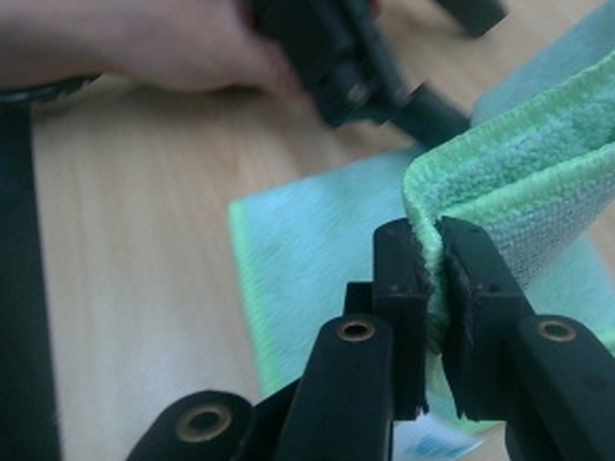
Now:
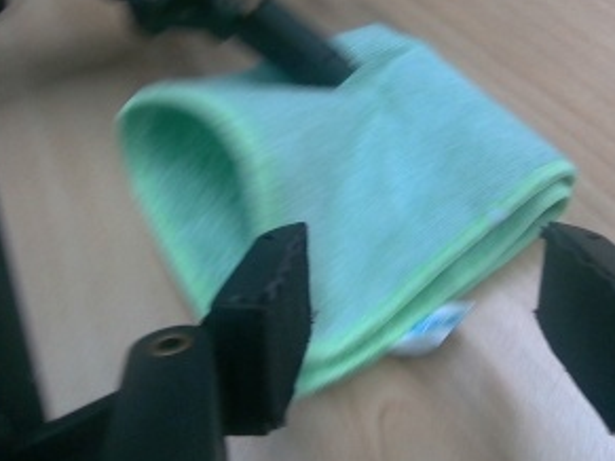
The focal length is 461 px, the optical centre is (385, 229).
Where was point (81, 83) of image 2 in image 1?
[130, 117]
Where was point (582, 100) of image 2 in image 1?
out of view
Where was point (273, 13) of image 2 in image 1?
moved
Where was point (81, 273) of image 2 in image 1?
[107, 329]
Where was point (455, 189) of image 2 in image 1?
hidden
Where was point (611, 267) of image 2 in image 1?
on the gripper
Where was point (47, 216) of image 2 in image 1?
[82, 259]
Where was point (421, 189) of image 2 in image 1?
hidden
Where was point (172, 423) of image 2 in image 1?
on the gripper
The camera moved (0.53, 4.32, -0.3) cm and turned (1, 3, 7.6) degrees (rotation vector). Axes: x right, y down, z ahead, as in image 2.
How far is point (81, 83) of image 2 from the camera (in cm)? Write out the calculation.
Match in image 1: (130, 117)
Lens distortion: small
Without the rotation = (130, 117) rotated by (-1, -3, -7.6) degrees = (86, 159)
Parallax in y = 159 − 83 = 76 px
Pixels from centre = 159 − 229 = -70 px
Depth = (focal length × move down − pixels from centre × move ahead) / parallax = (461 × 4.32 − (-70) × (-0.3)) / 76 = (1991.52 − 21) / 76 = 1970.52 / 76 = 25.9 cm
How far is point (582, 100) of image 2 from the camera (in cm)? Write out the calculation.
Match in image 1: out of view, so can't triangulate
Depth by eye ≈ 19.7 cm
